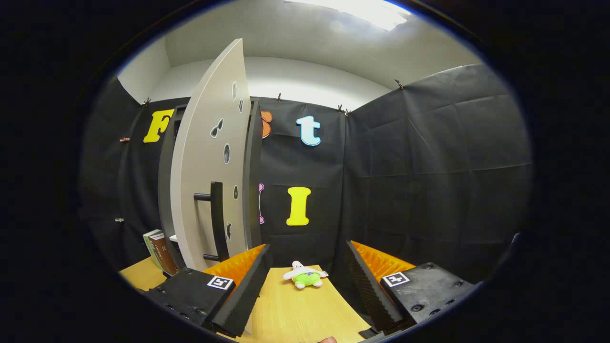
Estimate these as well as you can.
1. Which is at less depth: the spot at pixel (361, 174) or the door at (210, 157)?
door at (210, 157)
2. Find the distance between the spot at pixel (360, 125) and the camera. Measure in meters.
0.47
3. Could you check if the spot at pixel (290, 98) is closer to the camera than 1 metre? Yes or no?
Yes
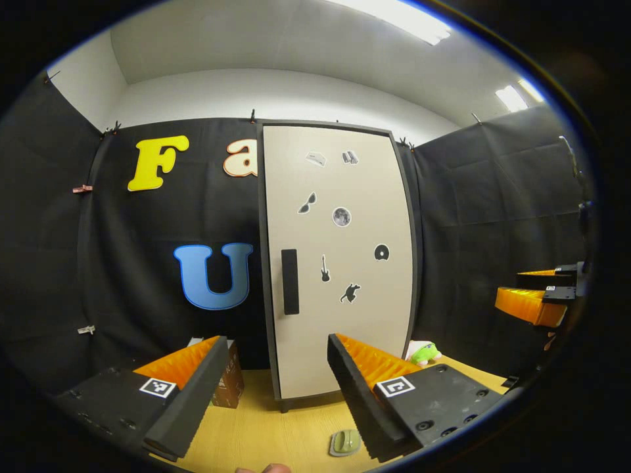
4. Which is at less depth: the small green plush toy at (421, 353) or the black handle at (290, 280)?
black handle
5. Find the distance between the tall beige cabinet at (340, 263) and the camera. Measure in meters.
0.48
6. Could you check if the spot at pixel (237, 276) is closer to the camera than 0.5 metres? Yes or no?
No
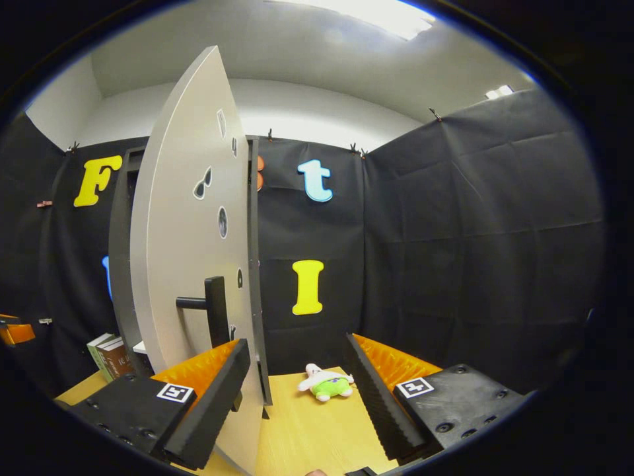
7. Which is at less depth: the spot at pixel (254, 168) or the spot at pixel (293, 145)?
spot at pixel (254, 168)
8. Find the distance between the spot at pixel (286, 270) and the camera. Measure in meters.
0.44
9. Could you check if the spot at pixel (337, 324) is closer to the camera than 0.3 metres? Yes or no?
No
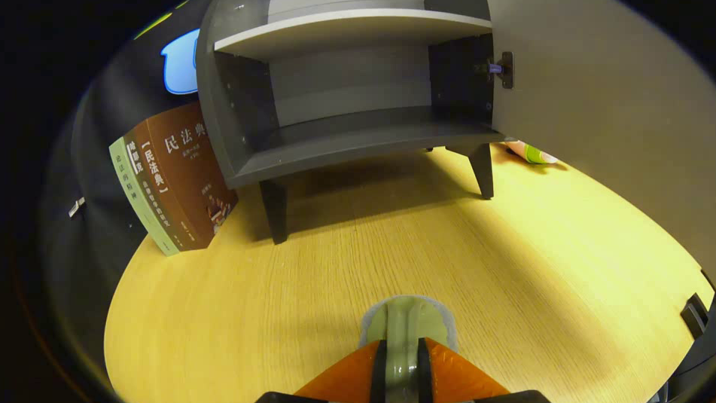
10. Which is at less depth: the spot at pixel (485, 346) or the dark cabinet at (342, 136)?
spot at pixel (485, 346)
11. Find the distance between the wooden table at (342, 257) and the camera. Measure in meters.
0.29
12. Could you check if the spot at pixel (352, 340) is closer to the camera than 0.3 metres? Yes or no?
Yes
